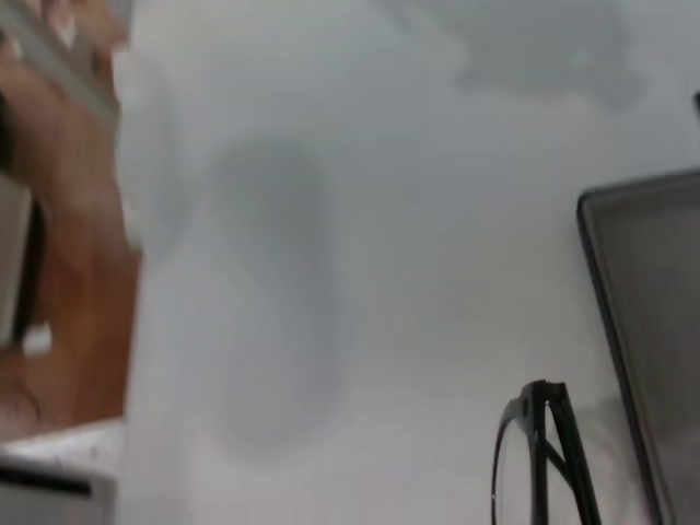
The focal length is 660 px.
direct distance point (x=672, y=372)–point (x=523, y=360) (centimeters) = 6
the case at (x=645, y=317) z-depth (centimeters) = 28
point (x=672, y=372) camera depth (centimeters) = 27
point (x=158, y=96) depth from viewpoint (centimeters) = 41
